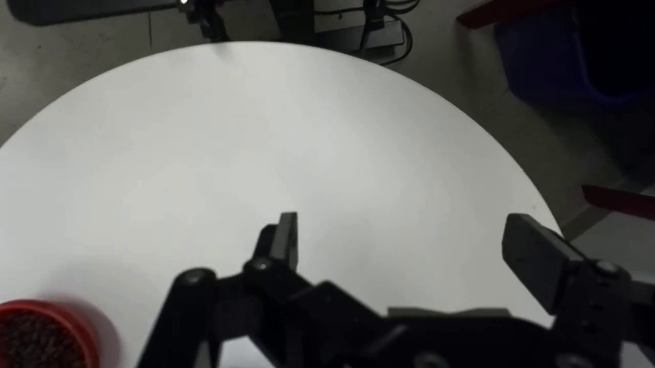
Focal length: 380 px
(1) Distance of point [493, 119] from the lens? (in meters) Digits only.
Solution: 1.382
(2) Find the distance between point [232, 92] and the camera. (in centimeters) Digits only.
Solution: 47.1
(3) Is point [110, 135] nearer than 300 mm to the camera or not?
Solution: No.
